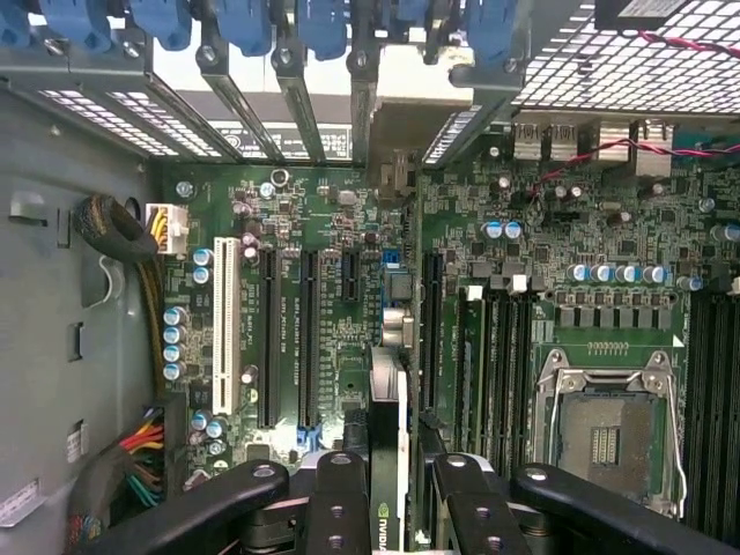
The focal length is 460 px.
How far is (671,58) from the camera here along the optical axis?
0.146 m

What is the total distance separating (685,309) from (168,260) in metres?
0.270

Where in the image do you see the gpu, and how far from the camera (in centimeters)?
(387,463), 12.8 centimeters

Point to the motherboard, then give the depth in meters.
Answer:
(347, 220), 0.232 meters

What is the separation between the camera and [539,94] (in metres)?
0.183

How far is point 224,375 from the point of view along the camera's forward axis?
0.219 meters

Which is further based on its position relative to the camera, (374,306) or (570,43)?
(374,306)

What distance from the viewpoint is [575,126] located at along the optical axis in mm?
215

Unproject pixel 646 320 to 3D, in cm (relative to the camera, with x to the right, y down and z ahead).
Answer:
(14.3, 2.0, 23.2)

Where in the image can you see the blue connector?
[393, 260]

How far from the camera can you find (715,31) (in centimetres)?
12.1

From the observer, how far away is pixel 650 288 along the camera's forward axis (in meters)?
0.238

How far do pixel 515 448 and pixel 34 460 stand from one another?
209mm

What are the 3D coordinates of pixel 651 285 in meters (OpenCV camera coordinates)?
(0.149, 0.001, 0.238)

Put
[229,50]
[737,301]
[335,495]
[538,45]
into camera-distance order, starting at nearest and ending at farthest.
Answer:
[335,495] → [229,50] → [538,45] → [737,301]

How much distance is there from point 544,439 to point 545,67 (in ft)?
0.589

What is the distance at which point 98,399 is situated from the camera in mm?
188

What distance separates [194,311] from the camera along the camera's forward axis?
22.7cm

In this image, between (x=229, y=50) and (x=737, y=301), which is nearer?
(x=229, y=50)

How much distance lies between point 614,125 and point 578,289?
0.267ft
